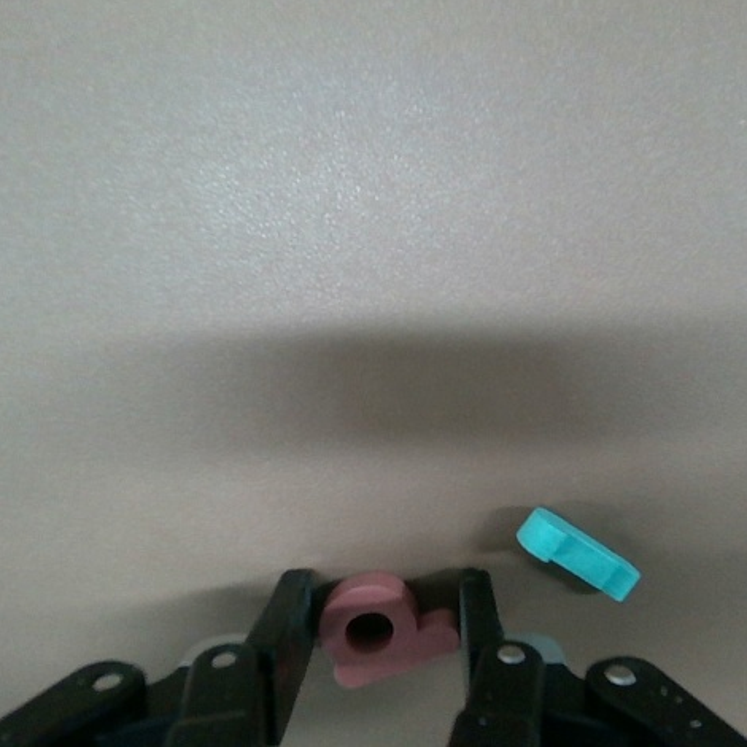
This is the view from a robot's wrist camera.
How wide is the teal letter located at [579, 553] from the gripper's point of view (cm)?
1.0cm.
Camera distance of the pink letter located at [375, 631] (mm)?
156mm.
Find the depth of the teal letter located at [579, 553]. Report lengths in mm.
148mm.
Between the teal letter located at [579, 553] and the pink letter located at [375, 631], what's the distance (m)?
0.055m.
